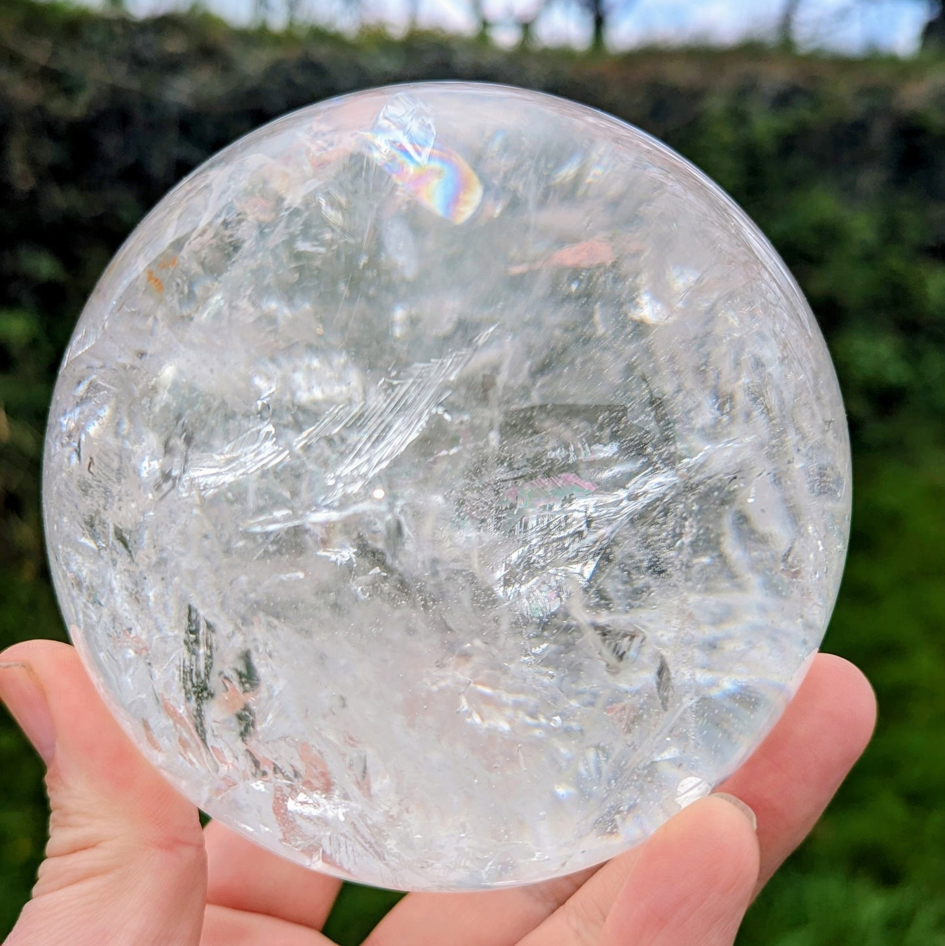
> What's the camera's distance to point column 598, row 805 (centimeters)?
around 17 cm
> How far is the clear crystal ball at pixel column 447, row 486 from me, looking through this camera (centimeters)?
around 16 cm
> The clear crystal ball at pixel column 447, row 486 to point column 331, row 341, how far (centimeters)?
around 2 cm
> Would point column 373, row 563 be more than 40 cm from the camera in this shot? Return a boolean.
false
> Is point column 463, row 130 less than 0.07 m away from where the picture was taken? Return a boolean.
false
